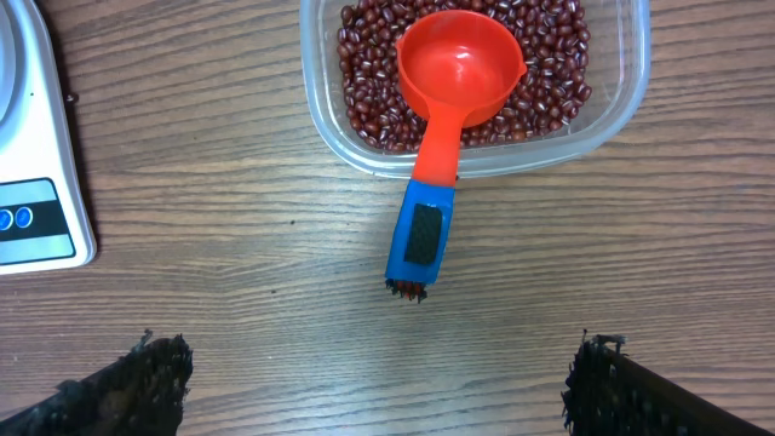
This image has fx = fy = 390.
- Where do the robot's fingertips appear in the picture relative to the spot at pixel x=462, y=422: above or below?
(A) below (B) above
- B
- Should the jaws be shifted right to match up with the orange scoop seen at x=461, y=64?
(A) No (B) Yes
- B
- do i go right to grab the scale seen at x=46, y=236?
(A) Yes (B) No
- B
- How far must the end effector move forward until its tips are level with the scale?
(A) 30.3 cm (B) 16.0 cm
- B
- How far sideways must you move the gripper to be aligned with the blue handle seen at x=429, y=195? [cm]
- Right 2.0 cm.
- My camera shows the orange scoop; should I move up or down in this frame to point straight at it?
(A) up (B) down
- A
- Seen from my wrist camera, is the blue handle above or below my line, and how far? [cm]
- Up 0.6 cm.
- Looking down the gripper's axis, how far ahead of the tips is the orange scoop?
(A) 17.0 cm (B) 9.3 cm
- A
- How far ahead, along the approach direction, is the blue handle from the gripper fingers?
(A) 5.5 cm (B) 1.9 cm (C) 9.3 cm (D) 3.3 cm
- C
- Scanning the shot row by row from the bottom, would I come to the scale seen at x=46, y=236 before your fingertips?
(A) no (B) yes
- A
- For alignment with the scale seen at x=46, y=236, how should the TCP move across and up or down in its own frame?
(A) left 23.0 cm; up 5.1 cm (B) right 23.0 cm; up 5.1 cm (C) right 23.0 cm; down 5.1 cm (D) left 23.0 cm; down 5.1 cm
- D
